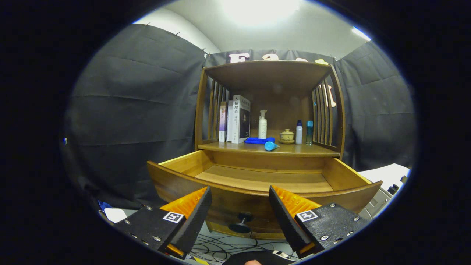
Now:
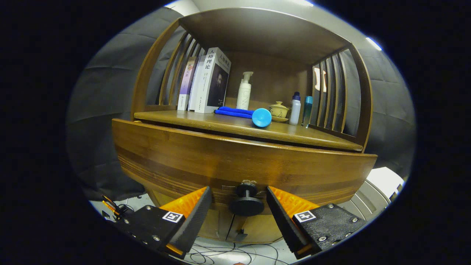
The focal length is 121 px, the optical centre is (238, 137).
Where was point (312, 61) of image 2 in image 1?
[310, 88]
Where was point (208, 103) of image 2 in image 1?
[240, 137]
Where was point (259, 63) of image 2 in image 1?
[270, 98]
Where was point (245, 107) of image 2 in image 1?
[264, 136]
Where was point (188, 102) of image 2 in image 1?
[226, 136]
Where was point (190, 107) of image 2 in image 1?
[227, 139]
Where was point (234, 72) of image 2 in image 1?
[253, 109]
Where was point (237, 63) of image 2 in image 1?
[254, 100]
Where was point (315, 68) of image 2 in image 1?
[313, 94]
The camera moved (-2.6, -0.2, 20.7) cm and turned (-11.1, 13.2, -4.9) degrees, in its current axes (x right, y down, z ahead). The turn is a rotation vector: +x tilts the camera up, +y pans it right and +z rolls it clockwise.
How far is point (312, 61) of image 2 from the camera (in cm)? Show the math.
Match in image 1: (310, 88)
Lens distortion: too large to triangulate
Depth ≈ 36.6 cm
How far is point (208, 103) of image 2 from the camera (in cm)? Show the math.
Match in image 1: (240, 137)
Lens distortion: too large to triangulate
Depth ≈ 35.4 cm
